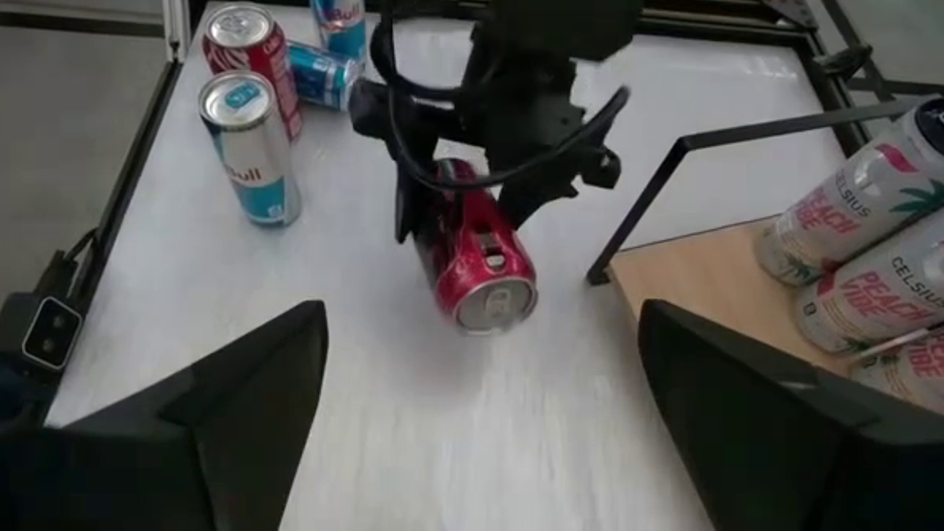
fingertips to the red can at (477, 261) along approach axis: 0.184 m
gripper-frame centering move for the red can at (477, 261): right by 0.012 m, down by 0.059 m
